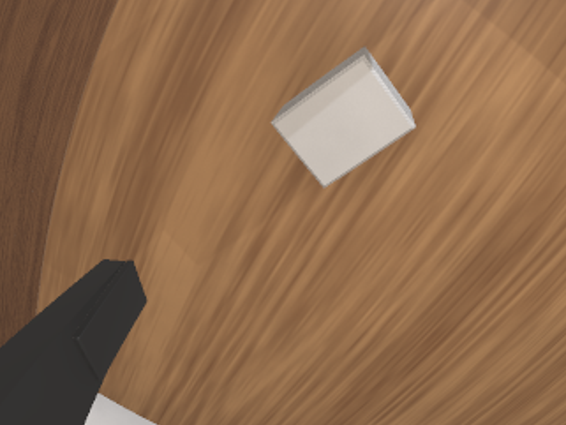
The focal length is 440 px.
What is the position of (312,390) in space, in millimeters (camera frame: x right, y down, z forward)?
(17, 131, 309)

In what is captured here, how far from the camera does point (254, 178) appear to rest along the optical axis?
23.3 cm

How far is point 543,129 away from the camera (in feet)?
0.626

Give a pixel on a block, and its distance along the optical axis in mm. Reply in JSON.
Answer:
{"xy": [344, 119], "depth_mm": 177}

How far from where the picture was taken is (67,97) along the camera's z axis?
116.2cm

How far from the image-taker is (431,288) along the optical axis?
0.812ft

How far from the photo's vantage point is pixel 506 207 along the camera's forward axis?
215 mm

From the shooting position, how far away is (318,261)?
25.1 centimetres

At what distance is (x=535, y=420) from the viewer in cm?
30.0

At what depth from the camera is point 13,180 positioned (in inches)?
53.29
